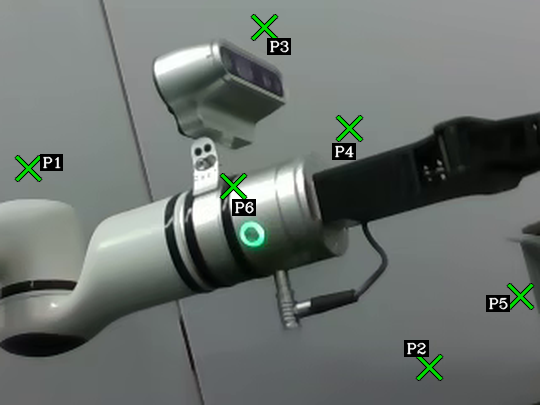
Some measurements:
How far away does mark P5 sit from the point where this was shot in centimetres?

87.3

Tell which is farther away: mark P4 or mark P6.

mark P4

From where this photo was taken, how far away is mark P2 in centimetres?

86.0

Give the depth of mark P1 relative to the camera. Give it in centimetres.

76.8

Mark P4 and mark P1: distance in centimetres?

26.1

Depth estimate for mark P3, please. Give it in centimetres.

80.6

